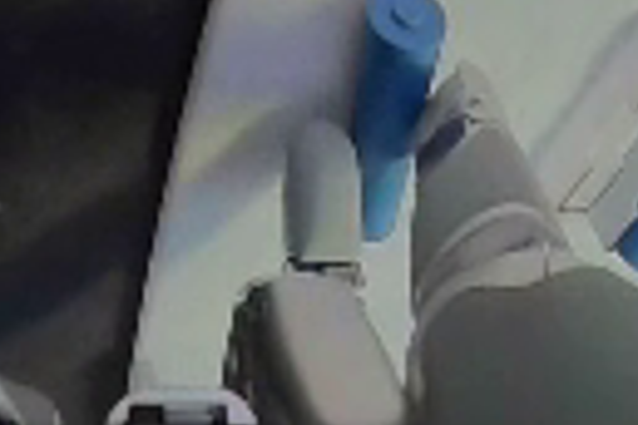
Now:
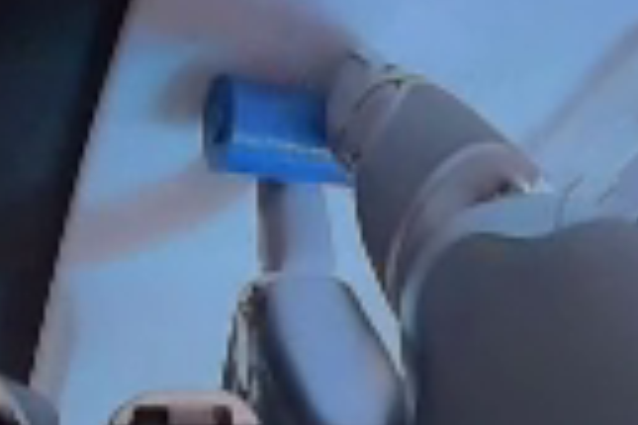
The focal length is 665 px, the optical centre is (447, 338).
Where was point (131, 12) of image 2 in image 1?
[184, 122]
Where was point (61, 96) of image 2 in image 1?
[130, 201]
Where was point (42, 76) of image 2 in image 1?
[112, 189]
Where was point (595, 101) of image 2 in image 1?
[594, 96]
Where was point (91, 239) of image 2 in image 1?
[165, 312]
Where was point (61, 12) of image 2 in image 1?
[124, 134]
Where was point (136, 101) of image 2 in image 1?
[195, 192]
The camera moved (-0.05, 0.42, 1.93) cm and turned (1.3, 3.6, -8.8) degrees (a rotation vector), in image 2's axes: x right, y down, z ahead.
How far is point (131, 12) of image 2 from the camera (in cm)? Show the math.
In image 1: (184, 122)
Lens distortion: too large to triangulate
Estimated depth: about 9.5 cm
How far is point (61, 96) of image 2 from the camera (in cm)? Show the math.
In image 1: (130, 201)
Lens distortion: too large to triangulate
Estimated depth: about 10.3 cm
